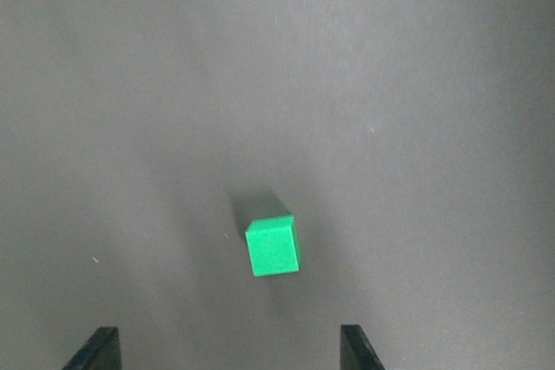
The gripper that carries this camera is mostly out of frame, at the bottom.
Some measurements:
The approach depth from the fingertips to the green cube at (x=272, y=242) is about 139 millimeters.
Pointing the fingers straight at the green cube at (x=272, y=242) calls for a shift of 22 millimeters right and 21 millimeters up.
